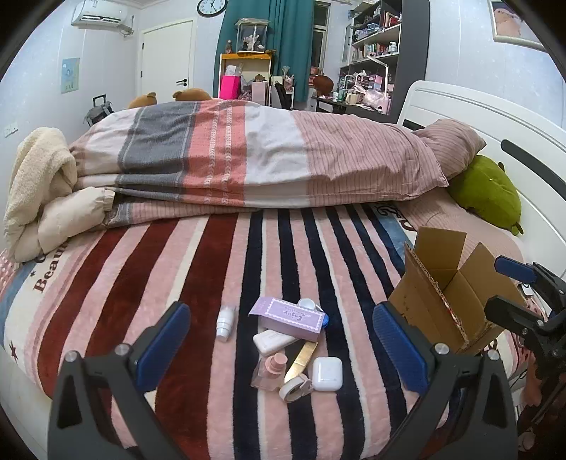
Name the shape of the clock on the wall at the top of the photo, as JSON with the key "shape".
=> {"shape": "round"}
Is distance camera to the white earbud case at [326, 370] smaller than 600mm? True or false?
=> True.
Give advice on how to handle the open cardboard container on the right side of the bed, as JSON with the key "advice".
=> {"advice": "Grip a side wall gently and avoid squeezing hard, since cardboard can bend or crush."}
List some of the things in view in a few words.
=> bed, green pillow, bookshelf, door, curtain, air conditioner
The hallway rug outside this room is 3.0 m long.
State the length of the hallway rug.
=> 3.0 m
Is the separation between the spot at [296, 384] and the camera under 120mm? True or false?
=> False.
